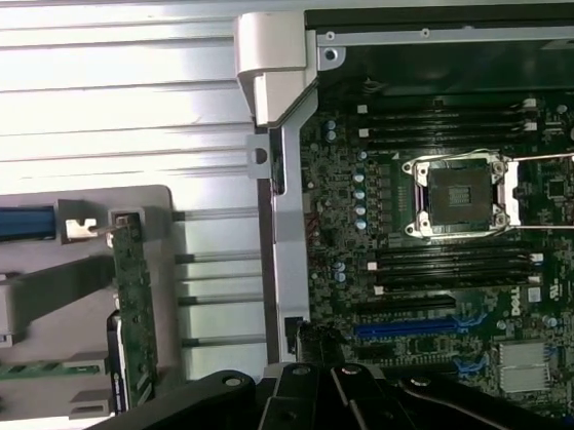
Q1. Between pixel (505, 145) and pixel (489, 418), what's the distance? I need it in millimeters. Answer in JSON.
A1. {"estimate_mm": 329}

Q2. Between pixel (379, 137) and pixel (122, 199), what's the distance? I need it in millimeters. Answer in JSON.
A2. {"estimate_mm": 239}

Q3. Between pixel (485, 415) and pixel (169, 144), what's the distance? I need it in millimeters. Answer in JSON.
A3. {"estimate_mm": 346}

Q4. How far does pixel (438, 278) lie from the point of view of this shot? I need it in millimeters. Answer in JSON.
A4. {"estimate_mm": 359}

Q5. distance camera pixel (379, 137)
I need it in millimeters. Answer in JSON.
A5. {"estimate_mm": 354}

